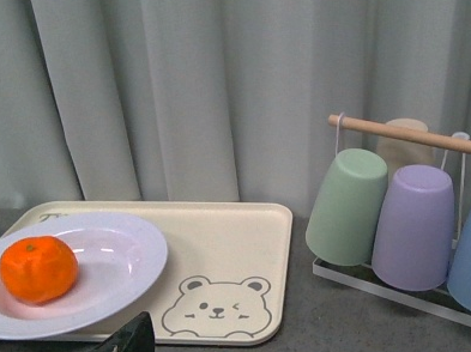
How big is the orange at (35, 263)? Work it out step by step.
True size ~ 7.6 cm
Edges: (23, 238), (53, 299)
Size in the image = sqrt((53 - 23)**2 + (299 - 238)**2) = 68 px
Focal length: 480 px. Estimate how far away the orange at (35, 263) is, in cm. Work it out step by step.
Depth = focal length * true size / size in the image = 480 * 7.6 / 68 = 53.6 cm
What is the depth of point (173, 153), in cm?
64.9
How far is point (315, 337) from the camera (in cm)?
48.7
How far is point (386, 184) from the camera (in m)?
0.463
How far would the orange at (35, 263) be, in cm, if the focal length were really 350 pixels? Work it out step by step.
Depth = focal length * true size / size in the image = 350 * 7.6 / 68 = 39.1 cm
